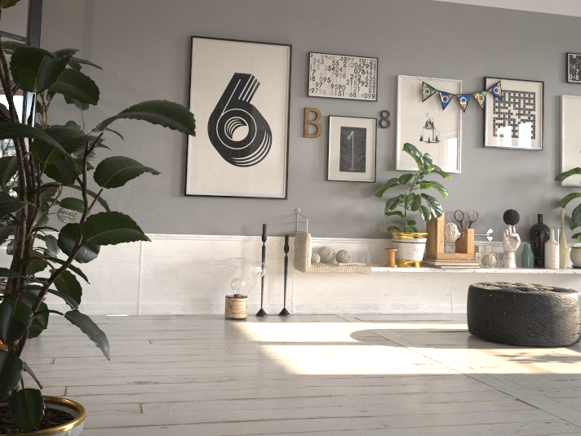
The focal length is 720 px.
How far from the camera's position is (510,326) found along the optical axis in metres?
4.63

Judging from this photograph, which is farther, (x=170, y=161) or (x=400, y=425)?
(x=170, y=161)

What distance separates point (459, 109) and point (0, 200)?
4.99 meters

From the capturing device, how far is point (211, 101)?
5.51 metres

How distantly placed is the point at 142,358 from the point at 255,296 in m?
1.85

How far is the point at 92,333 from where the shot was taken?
1762 millimetres

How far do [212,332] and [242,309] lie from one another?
1.91ft

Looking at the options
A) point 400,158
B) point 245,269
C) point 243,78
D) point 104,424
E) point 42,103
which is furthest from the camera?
point 400,158

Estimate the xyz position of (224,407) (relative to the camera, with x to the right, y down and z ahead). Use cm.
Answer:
(-27, 76, 301)

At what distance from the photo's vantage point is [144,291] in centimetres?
543

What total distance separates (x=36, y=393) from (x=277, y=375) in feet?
6.58

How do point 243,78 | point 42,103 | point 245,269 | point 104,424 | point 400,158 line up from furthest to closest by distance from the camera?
point 400,158
point 243,78
point 245,269
point 42,103
point 104,424

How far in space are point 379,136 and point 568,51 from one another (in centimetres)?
199

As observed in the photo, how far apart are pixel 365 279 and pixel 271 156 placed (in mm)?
1257

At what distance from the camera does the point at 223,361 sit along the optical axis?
389 centimetres

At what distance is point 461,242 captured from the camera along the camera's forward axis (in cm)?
594

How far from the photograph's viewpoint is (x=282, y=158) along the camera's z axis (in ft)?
18.6

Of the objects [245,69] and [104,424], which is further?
[245,69]

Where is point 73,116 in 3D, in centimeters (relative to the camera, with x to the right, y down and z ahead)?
(-160, -75, 527)

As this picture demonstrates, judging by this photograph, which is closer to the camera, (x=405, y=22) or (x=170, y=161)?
(x=170, y=161)

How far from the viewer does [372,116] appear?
232 inches

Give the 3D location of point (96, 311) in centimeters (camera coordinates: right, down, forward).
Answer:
(-141, 68, 533)

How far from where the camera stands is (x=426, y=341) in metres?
4.68
